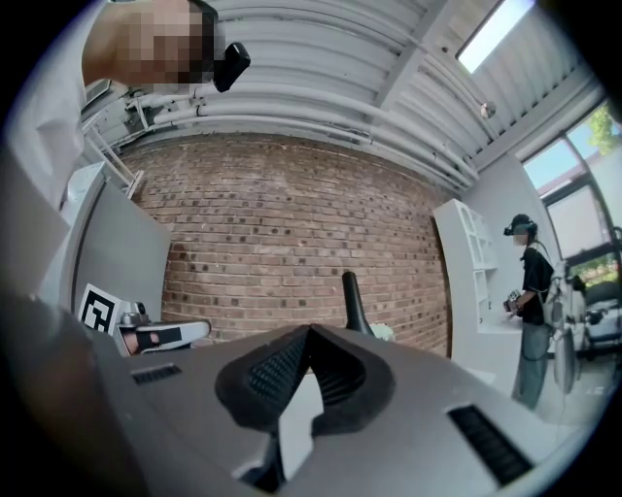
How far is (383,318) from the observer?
33.87 inches

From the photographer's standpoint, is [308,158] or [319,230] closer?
[319,230]

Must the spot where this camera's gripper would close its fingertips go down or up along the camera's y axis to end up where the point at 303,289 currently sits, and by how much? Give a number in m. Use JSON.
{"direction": "down", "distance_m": 0.167}

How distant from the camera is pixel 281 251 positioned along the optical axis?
0.831 meters

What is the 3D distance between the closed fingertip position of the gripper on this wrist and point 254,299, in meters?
0.720

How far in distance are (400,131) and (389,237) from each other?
1.145 metres

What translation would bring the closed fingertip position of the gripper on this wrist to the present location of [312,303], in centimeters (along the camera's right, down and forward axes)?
(1.1, 24.3, 68.7)

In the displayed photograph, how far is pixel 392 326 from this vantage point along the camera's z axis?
2.822 feet

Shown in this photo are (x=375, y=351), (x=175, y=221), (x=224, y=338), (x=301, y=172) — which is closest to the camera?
(x=375, y=351)

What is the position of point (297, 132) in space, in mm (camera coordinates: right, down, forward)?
(-128, -1093, 1140)

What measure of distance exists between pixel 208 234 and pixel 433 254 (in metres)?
1.776

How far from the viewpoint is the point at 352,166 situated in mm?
1171

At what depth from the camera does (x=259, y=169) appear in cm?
95.2

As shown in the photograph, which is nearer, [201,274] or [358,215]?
[201,274]

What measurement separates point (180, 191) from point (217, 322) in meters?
0.896

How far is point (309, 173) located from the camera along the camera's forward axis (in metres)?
1.036

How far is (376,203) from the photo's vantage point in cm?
110.8

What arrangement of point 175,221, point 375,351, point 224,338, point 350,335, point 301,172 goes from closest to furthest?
point 375,351, point 350,335, point 224,338, point 175,221, point 301,172

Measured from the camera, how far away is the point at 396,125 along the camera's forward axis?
0.949 m

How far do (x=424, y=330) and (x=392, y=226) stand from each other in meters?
0.878

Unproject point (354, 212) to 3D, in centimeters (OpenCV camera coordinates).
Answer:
(30.9, -28.0, 102.7)

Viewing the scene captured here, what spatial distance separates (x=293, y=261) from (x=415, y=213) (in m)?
1.233

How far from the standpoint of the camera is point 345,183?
3.569 feet

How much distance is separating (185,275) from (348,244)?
1002mm

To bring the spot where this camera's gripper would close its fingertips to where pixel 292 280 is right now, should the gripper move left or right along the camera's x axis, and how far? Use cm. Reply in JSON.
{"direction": "left", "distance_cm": 10.2}

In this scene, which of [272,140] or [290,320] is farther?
[272,140]

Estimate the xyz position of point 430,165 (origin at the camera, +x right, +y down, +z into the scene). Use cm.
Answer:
(143.5, -103.4, 134.8)
